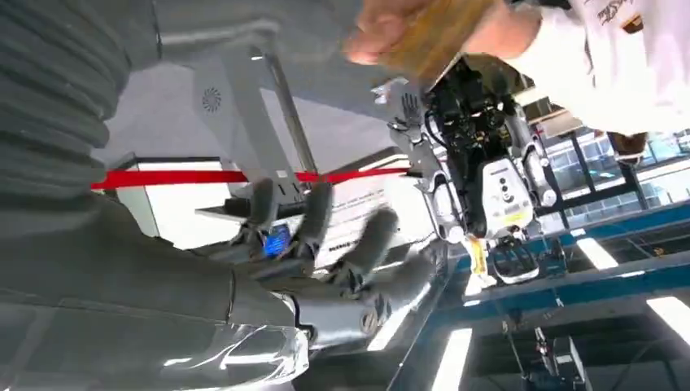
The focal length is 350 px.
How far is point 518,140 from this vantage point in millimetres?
1919

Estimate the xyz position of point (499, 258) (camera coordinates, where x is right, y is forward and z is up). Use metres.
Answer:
(0.834, 1.904, -0.330)

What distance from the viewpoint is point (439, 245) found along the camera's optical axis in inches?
221.28

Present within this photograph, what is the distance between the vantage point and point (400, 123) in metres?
1.92

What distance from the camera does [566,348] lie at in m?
1.77

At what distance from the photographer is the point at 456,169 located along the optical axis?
190.4 centimetres

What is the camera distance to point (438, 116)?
1.90 metres

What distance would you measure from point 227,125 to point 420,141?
1.00 m

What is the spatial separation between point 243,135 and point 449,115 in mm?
1129

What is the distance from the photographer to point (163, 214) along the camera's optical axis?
3.03m

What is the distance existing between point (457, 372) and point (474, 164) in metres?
1.79

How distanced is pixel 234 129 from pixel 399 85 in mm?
2613

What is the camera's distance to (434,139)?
74.60 inches

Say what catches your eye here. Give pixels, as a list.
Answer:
- card [431,37]

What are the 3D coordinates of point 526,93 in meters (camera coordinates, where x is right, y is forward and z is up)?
(1.133, 2.186, 0.653)
